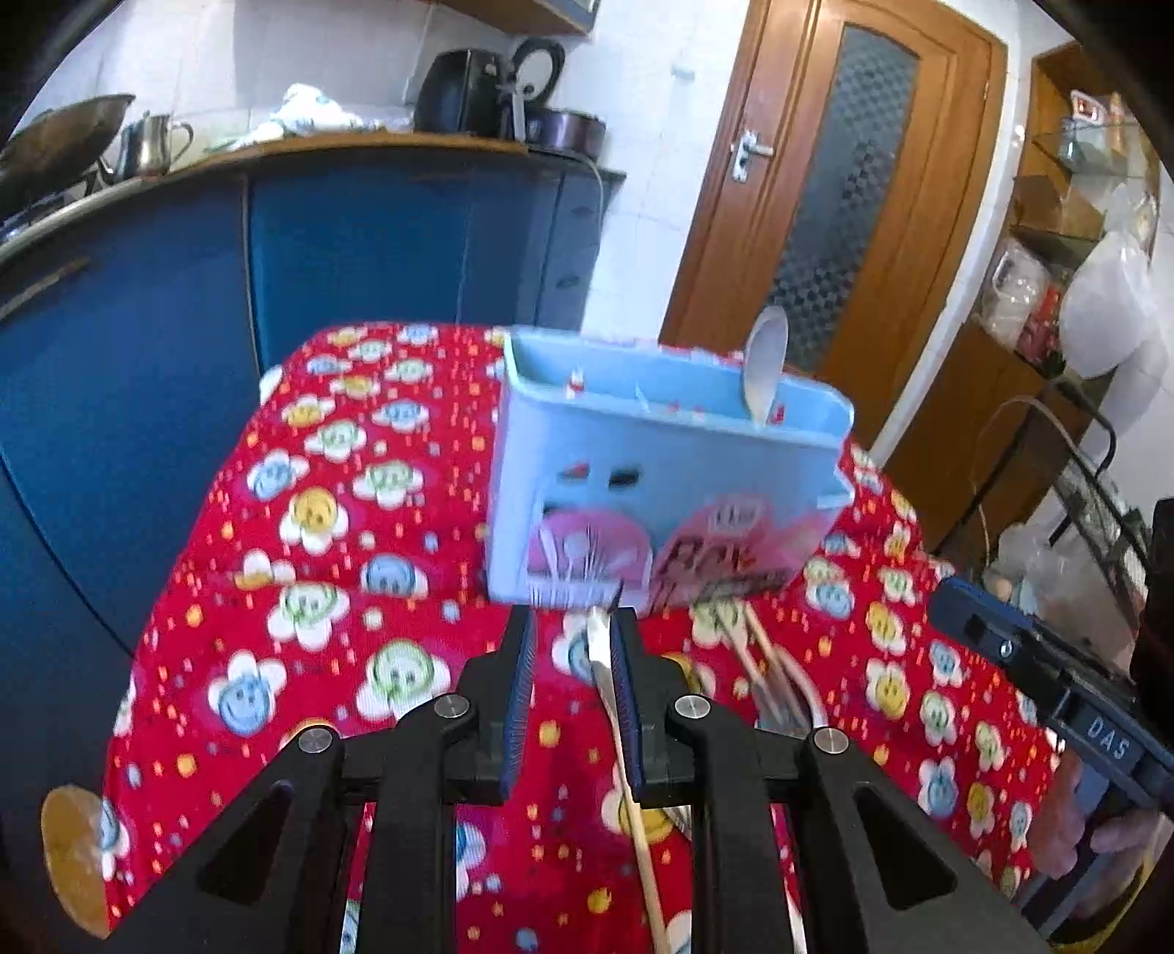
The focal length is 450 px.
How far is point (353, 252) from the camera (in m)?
0.537
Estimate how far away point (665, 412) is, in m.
0.155
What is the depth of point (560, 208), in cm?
102.0
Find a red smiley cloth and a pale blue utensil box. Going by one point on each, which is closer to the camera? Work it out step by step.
Red smiley cloth: at (328, 591), depth ≈ 19.1 cm
Pale blue utensil box: at (625, 448), depth ≈ 16.2 cm
Comparison: 16.2 < 19.1
Closer: pale blue utensil box
